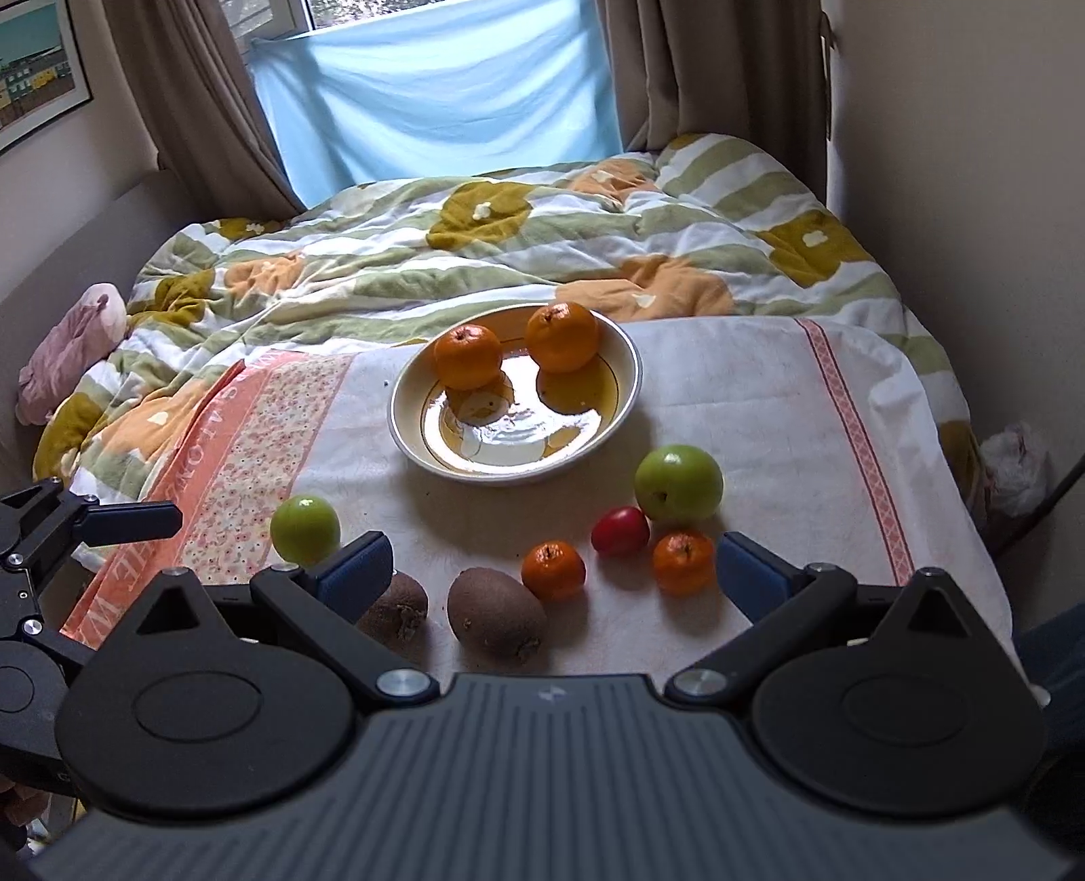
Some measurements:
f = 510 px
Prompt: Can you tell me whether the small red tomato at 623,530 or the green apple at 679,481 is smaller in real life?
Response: The small red tomato

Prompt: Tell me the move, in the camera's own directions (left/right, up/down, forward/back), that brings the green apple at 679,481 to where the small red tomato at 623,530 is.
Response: Left by 0.031 metres, then down by 0.031 metres, then forward by 0.009 metres

